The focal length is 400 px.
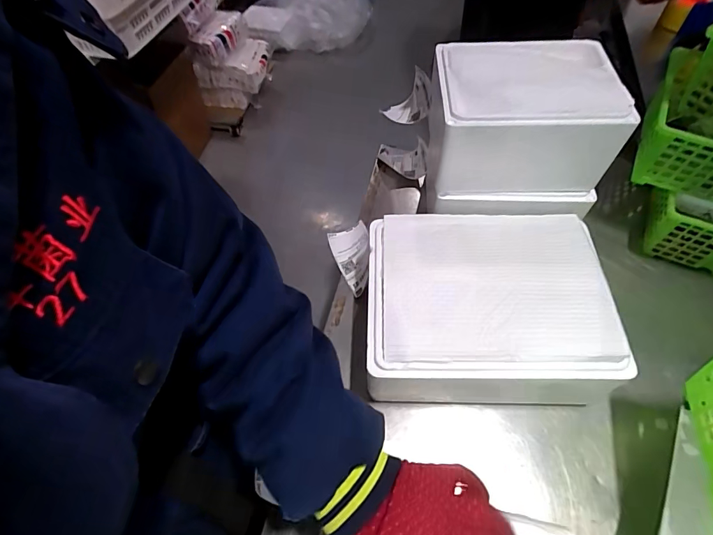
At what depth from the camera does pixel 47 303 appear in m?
0.16

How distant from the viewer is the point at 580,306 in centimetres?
46.4

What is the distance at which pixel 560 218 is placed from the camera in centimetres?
55.1

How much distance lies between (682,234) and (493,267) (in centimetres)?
33.1

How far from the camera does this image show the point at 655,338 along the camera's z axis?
1.940 ft

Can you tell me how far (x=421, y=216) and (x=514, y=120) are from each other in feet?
0.54

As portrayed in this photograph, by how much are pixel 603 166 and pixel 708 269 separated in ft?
0.95

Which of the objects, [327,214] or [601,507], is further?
[327,214]

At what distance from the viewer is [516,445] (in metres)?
0.52

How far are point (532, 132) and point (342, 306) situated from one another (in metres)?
0.36

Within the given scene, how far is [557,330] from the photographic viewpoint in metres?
0.45

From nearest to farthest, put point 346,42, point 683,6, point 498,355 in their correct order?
1. point 498,355
2. point 683,6
3. point 346,42

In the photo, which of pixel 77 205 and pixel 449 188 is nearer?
pixel 77 205

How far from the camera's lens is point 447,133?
496mm

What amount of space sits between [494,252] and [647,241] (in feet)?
1.05

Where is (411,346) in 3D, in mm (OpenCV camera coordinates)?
(63, 91, 460)

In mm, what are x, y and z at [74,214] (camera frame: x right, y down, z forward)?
(-113, -21, 161)

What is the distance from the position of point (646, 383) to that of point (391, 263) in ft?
1.28

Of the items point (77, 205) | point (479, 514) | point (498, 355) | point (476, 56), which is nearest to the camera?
point (77, 205)

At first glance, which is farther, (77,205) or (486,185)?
(486,185)

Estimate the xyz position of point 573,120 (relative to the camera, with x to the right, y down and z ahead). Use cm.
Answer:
(26.2, -17.6, 48.3)

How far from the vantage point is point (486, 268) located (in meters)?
0.50

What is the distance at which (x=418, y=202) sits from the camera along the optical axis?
0.77m
